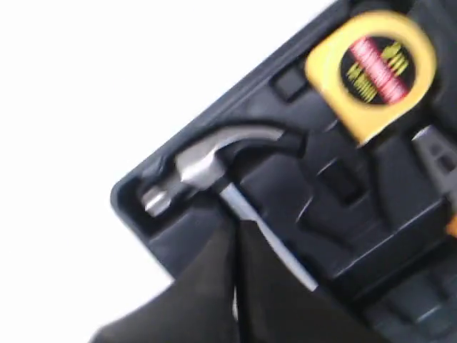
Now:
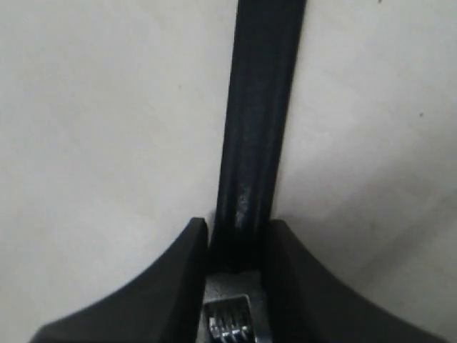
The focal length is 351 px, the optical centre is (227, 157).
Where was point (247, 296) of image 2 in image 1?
out of view
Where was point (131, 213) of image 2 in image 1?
out of view
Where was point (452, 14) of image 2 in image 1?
out of view
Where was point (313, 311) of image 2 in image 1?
on the gripper
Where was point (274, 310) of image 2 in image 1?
on the gripper
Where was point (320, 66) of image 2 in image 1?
out of view
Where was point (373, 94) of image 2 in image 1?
out of view
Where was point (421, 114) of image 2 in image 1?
out of view
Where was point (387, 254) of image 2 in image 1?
out of view
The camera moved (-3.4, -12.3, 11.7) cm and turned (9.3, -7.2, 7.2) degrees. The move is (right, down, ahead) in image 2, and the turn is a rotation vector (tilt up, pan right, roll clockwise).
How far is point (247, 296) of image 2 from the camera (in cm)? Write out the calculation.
In image 1: out of view, so can't triangulate
Estimated depth ≈ 11.5 cm
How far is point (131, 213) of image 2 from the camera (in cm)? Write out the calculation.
In image 1: out of view, so can't triangulate
Estimated depth ≈ 12.9 cm
